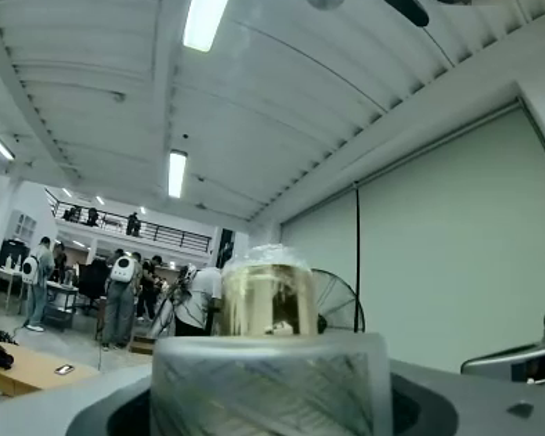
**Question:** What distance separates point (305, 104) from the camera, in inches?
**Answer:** Approximately 74.3 in.

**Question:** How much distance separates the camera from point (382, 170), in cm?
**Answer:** 201.0 cm or so.

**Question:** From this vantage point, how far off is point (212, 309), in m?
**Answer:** That's 1.666 m.

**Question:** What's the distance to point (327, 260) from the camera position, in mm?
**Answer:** Depth: 2448 mm.

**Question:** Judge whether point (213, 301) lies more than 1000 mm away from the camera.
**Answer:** yes

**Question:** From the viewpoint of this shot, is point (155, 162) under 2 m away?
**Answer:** no

